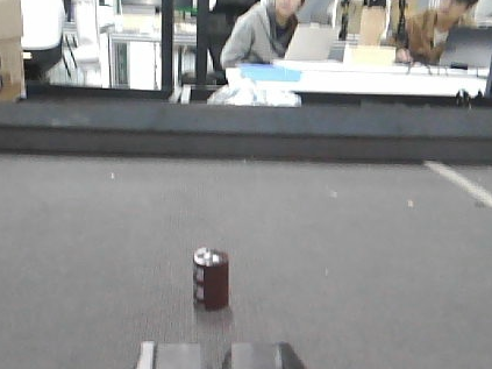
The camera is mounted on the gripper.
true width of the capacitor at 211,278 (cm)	2.7
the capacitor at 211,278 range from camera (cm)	44.5
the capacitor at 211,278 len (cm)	4.8
